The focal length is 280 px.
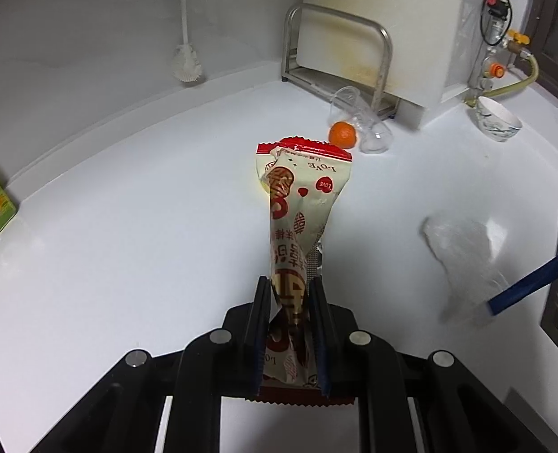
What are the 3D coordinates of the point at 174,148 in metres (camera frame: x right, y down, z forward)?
(-0.146, -0.108, 0.353)

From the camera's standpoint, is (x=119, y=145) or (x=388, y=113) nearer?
(x=119, y=145)

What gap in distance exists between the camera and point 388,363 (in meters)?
0.065

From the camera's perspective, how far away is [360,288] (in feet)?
0.792

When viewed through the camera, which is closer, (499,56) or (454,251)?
(454,251)

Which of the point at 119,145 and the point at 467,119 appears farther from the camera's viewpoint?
the point at 467,119

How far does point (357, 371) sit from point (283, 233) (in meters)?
0.055

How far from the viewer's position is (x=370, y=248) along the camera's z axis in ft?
0.878

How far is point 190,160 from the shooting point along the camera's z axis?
33.7cm

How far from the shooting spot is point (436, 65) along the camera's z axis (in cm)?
27.0

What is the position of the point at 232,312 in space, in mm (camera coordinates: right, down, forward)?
(-18, 33, 99)

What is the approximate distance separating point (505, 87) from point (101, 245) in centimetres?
81.1

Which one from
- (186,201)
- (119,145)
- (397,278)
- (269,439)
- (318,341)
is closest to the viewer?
(318,341)

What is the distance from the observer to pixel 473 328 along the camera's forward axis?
212 millimetres

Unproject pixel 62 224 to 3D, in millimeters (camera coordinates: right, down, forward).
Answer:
(-274, 1, 268)

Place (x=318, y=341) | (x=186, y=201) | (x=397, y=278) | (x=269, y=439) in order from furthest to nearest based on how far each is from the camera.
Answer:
(x=186, y=201) > (x=397, y=278) > (x=269, y=439) > (x=318, y=341)

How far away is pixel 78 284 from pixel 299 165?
260 mm

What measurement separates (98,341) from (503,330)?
1.323 ft

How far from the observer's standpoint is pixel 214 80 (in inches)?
16.10

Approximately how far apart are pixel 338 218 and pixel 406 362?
22.5 centimetres

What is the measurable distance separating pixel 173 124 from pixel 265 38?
0.742 feet

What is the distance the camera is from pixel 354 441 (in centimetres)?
15.9

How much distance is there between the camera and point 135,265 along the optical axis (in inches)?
9.66
